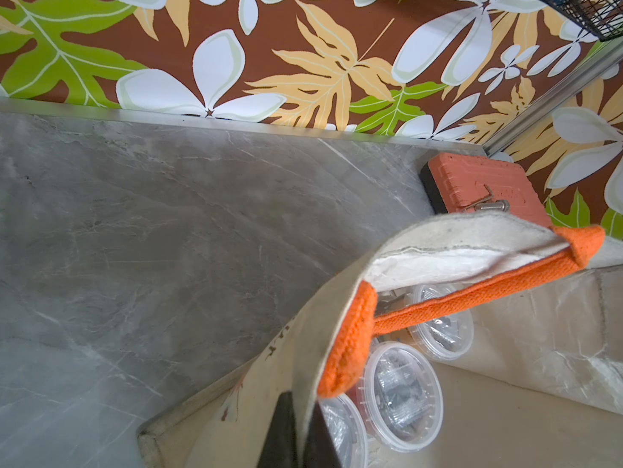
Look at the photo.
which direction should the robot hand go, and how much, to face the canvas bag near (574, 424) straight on 22.4 cm right; 13.2 cm down.
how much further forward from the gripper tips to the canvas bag Approx. 8.3 cm.
